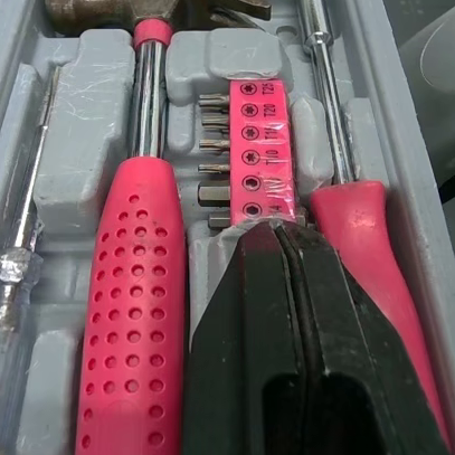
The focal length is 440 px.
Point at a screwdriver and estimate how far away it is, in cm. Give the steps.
Position in the image: (347, 208)
Edge pixels: (317, 222), (385, 204)
Size in pixels = sqrt((385 - 317)**2 + (222 - 204)**2) = 70 px
True size ~ 1.7 cm
Distance from the camera = focal length * true size / size in pixels = 440 * 1.7 / 70 = 10.7 cm
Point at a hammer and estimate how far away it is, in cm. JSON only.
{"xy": [131, 370], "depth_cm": 8.6}
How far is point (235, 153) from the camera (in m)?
0.114
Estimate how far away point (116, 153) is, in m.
0.117
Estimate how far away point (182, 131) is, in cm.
12.3
